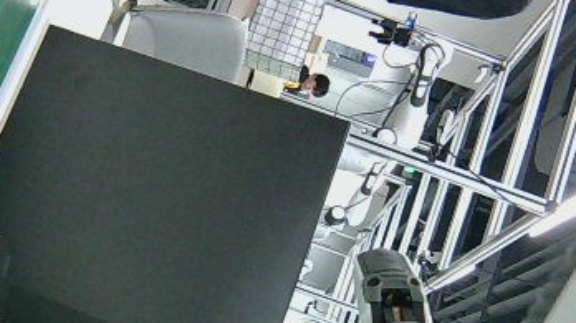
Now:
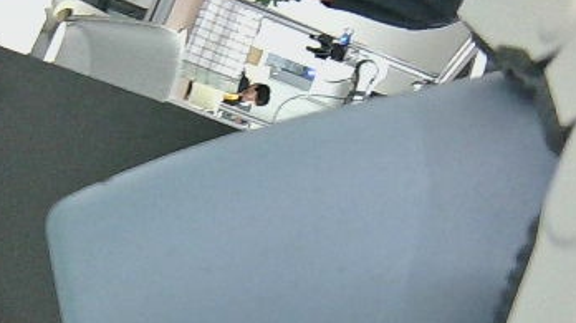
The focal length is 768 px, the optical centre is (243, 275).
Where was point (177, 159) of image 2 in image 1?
moved
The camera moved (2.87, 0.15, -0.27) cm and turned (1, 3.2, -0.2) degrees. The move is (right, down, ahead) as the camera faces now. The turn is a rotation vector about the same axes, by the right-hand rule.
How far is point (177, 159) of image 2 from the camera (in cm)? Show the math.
Match in image 1: it moved, so can't triangulate
Depth by eye ≈ 11.6 cm
